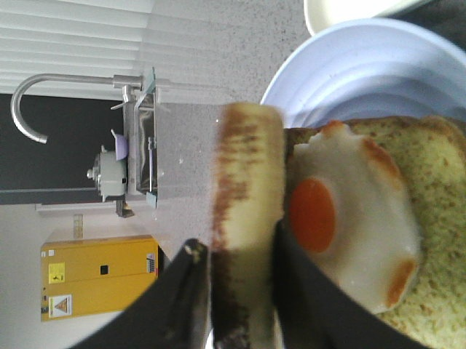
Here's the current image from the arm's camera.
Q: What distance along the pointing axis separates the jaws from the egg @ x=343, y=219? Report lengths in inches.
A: 1.7 in
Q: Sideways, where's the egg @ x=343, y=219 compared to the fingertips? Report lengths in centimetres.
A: 4.7 cm to the right
